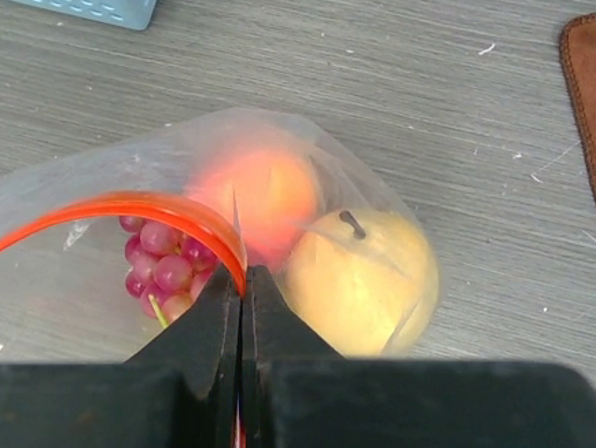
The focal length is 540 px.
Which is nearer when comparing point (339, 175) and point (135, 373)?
point (135, 373)

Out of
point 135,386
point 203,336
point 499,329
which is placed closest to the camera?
point 135,386

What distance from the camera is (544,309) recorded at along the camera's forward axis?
346 mm

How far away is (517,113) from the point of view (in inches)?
14.05

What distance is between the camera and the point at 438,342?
34.4 centimetres

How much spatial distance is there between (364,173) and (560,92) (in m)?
0.136

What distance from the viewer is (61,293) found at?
1.141ft

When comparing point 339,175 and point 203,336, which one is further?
point 339,175

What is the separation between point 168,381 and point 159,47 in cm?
36.0

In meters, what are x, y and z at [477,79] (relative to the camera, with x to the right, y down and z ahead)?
(0.116, -0.094, 0.359)

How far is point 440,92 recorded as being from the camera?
35.9 cm

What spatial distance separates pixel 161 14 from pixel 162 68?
0.039 metres

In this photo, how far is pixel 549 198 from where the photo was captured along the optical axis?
352 millimetres

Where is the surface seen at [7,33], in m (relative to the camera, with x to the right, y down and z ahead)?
(-0.208, -0.136, 0.364)

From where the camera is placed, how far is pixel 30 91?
36.0 centimetres

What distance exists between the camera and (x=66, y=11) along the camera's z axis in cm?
35.3

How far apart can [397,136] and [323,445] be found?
1.106 ft
